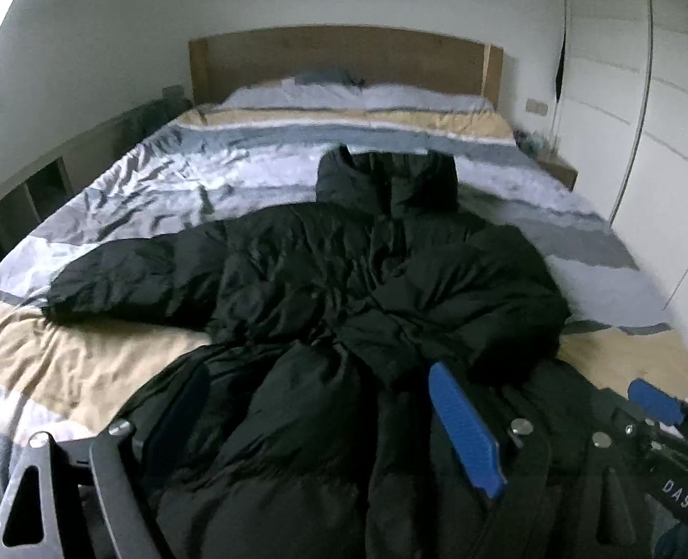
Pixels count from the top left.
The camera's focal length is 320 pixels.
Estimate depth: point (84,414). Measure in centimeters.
It's roughly 26.9 centimeters from the lens.
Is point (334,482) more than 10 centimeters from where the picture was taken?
yes
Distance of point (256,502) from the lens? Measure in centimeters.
Somewhere near 17.9 centimeters.
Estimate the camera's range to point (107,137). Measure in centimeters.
Roughly 131.9 centimeters.
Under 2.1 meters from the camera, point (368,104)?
yes
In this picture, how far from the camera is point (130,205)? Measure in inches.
25.8 inches from the camera.
